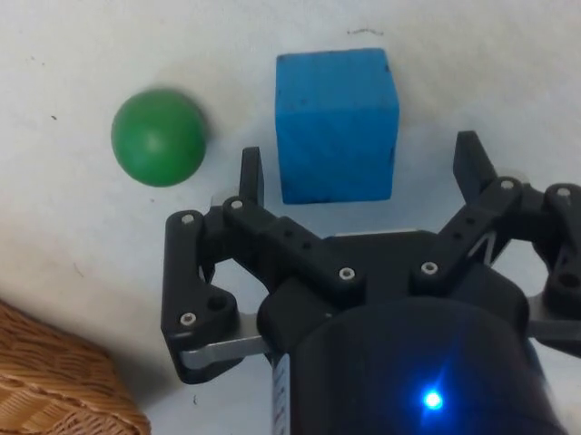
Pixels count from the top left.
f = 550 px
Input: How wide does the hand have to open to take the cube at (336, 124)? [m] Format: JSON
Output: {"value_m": 0.048}
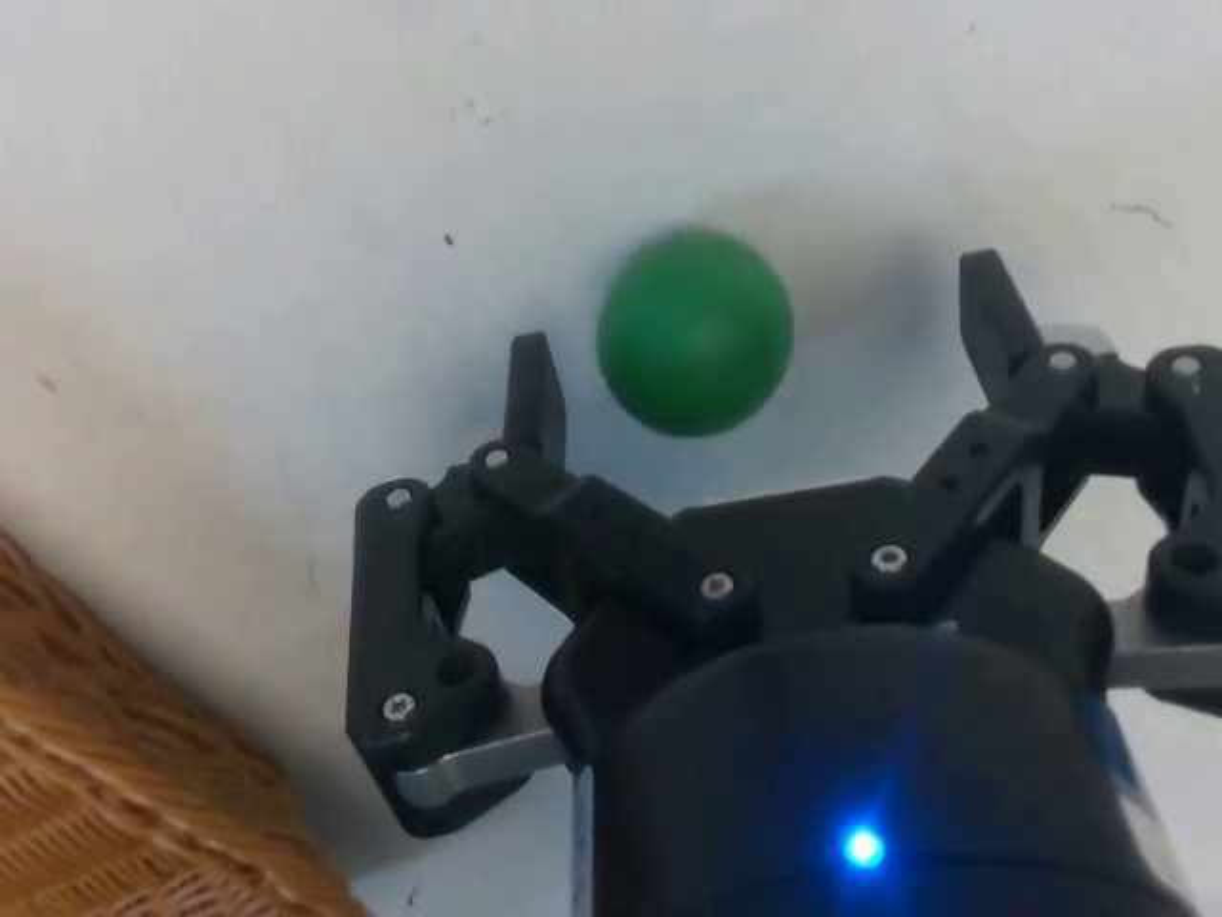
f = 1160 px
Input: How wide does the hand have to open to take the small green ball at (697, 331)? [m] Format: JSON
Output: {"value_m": 0.041}
